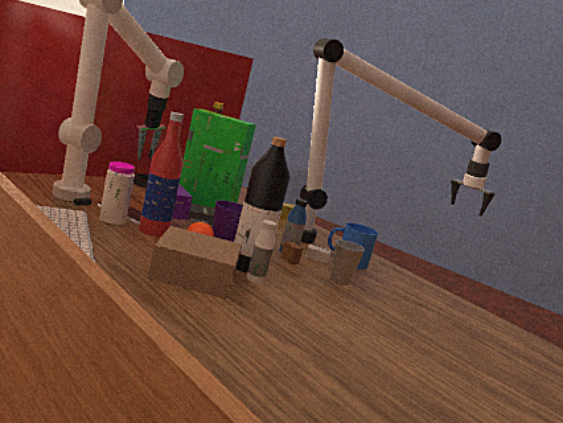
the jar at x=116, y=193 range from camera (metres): 1.3
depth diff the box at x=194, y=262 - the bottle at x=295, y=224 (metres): -0.4
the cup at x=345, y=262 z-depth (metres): 1.3
